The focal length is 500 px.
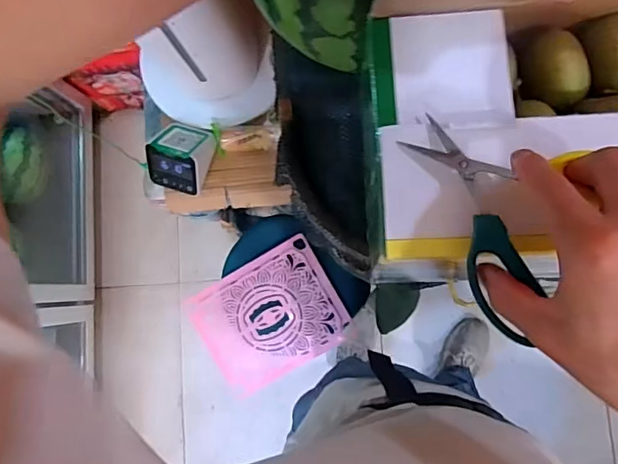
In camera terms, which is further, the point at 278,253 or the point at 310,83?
the point at 278,253

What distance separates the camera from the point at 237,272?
3.531 ft

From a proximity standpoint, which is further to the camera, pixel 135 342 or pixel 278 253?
pixel 135 342

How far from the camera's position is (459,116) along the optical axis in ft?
1.080

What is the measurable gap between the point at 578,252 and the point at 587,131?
0.422 ft

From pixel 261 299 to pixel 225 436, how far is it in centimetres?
70.1

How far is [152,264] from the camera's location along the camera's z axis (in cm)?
163.4

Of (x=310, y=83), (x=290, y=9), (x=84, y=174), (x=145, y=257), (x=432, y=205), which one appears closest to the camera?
(x=432, y=205)

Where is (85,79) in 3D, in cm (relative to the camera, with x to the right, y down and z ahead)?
(-63.2, -43.2, 141.2)

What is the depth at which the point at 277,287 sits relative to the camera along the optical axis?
3.436 feet

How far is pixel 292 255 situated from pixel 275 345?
0.193 m

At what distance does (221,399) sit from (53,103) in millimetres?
1017

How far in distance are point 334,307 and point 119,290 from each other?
912 mm

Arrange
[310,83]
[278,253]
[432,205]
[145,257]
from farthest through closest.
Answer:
[145,257] → [278,253] → [310,83] → [432,205]

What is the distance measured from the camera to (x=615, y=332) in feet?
0.701

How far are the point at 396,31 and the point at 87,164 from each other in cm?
136.0

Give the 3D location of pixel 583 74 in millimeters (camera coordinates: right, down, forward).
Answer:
(194, -111, 353)

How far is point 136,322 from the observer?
5.316ft

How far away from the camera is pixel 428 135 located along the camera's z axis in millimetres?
322

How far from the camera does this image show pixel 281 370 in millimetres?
1051

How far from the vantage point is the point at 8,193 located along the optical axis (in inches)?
50.33

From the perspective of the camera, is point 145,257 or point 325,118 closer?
point 325,118

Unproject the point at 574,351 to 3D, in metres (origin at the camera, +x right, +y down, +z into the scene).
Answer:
(0.121, 0.054, 0.228)
